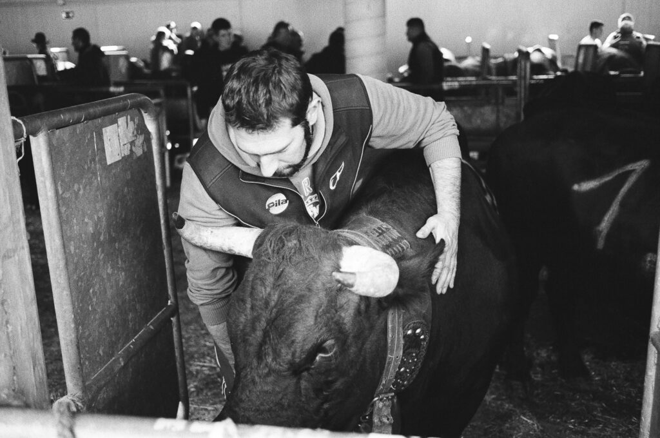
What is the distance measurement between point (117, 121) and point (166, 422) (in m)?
1.67

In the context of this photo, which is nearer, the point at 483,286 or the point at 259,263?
the point at 259,263

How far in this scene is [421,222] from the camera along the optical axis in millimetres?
2498

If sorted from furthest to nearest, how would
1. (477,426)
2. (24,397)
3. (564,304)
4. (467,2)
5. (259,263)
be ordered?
(467,2)
(564,304)
(477,426)
(259,263)
(24,397)

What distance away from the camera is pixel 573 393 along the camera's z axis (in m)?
3.81

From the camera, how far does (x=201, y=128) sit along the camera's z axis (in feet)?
31.5

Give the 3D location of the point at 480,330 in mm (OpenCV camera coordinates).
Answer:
(631, 468, 2719)

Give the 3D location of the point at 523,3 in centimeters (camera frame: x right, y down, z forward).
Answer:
(472, -527, 1586)

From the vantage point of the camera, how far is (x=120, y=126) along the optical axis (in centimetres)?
251

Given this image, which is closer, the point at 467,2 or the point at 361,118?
the point at 361,118

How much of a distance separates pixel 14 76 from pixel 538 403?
9.73m

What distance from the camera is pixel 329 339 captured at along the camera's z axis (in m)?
1.85

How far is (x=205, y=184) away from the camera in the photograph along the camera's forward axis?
2.38m

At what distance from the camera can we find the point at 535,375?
4.05m

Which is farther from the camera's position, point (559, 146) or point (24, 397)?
point (559, 146)

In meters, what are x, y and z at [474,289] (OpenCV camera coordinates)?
(0.60, 0.30, 2.71)

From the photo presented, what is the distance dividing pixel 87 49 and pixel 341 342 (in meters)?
9.05

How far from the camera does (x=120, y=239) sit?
8.10 feet

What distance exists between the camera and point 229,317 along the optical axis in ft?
6.32

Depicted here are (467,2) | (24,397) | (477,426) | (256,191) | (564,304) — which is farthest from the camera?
(467,2)

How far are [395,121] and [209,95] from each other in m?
6.93

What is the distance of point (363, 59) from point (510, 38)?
1155 centimetres

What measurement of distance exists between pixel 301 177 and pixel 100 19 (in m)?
18.6
